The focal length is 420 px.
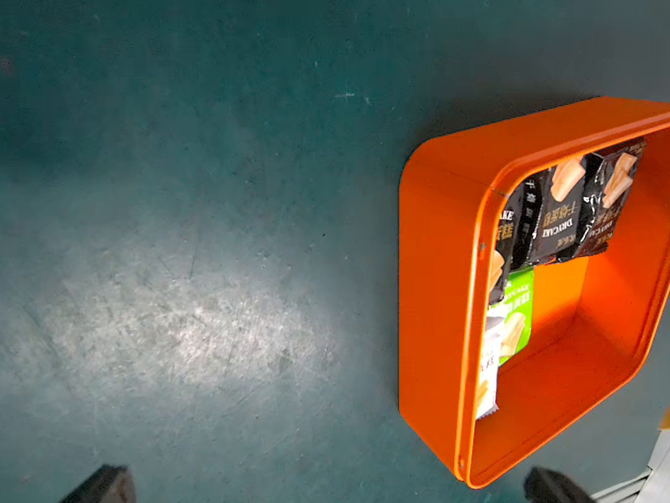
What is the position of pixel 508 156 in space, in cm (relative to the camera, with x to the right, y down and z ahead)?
(7.3, -3.7, 17.7)

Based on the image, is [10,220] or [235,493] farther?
[235,493]

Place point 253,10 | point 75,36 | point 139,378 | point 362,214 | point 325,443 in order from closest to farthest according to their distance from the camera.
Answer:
point 75,36
point 253,10
point 139,378
point 362,214
point 325,443

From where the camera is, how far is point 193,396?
0.19m

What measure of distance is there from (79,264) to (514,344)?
0.846 feet

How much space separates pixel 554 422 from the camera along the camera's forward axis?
0.901 ft

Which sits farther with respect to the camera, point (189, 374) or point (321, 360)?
point (321, 360)

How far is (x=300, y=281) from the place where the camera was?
19.9 centimetres

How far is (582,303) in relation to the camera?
13.01 inches

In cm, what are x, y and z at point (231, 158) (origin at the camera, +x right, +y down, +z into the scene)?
(-4.0, -3.4, 16.3)

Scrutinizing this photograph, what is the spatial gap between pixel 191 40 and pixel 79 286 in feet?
0.30

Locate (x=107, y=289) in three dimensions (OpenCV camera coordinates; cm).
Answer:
(-8.6, 1.4, 15.6)

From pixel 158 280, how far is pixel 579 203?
0.731ft

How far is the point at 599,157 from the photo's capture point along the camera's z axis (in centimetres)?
23.2

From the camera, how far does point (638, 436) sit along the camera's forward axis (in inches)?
22.30

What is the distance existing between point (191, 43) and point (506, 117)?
16.7 cm

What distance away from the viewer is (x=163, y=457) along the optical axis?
0.637ft

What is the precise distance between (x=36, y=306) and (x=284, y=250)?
95 millimetres

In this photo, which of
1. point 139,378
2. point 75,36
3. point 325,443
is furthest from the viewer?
point 325,443

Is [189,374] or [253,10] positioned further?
[189,374]

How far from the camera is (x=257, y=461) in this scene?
0.23 metres

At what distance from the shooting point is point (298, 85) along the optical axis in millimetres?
167

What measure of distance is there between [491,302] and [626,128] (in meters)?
0.10
